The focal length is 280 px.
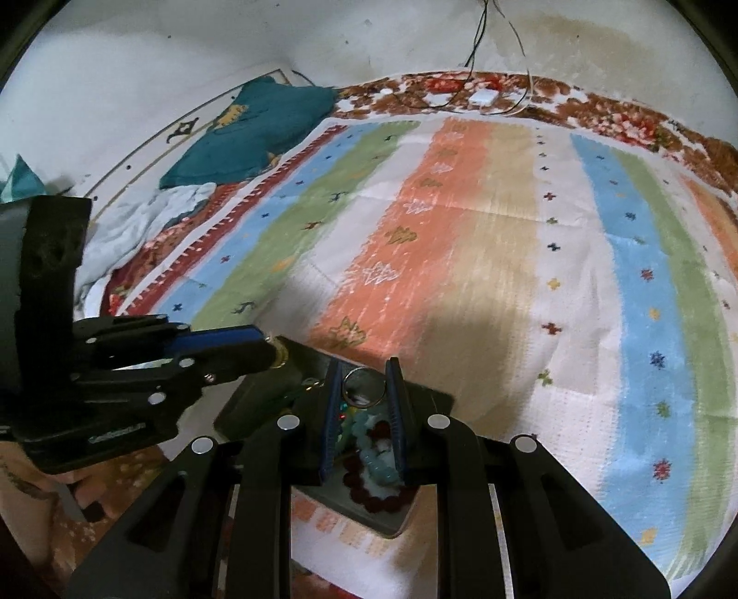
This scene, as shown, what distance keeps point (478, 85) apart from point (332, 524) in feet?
3.674

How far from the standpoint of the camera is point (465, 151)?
0.472 m

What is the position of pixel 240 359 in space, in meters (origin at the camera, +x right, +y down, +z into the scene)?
(-0.063, 0.028, 0.129)

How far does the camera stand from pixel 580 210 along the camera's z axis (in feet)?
1.012

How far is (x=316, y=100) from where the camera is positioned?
791 millimetres

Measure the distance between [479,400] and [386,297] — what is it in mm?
142

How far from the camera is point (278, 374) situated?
19.8 centimetres

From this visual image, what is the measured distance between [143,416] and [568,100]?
1.050 meters

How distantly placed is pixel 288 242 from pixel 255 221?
12.9 cm

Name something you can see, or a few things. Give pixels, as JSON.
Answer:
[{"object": "tray", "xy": [425, 396]}, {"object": "silver ring", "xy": [363, 387]}]

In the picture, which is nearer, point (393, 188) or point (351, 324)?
point (351, 324)

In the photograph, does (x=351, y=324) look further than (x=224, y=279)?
No

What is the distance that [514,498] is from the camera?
5.1 centimetres

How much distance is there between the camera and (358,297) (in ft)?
1.003

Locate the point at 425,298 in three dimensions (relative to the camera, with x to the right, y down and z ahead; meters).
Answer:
(0.058, -0.003, 0.285)

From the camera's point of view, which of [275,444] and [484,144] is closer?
[275,444]

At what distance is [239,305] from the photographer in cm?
33.8

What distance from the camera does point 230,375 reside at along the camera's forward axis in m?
0.123
